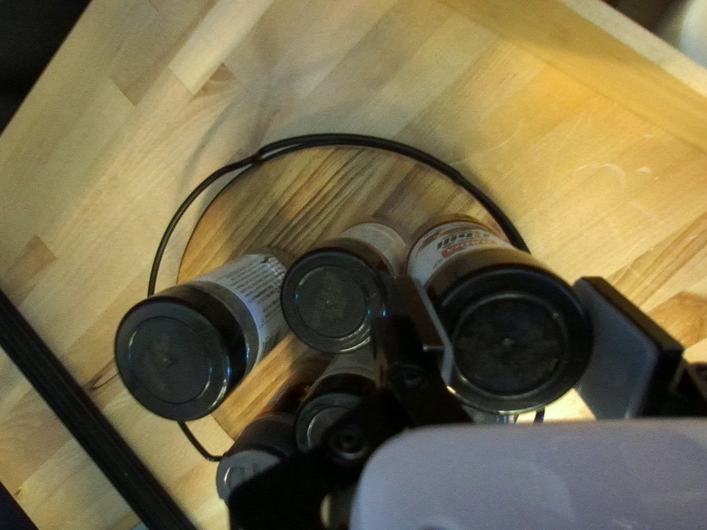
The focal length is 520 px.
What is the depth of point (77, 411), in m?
0.42
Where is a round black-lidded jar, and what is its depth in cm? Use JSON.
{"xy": [511, 311], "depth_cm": 14.1}
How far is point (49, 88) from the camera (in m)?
0.38
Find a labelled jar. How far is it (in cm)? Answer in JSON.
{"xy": [200, 331], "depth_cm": 21.0}
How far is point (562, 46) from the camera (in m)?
0.24
